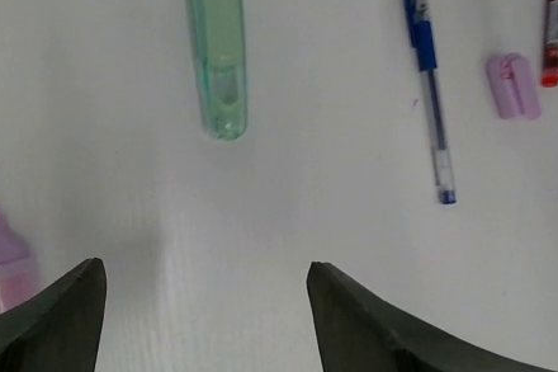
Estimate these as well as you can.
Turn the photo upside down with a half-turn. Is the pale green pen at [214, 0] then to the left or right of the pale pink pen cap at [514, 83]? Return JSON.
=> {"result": "right"}
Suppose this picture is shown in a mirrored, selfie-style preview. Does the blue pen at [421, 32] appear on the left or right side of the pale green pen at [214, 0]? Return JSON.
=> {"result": "left"}
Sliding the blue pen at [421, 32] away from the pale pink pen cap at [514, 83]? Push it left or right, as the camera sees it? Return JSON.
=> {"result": "left"}
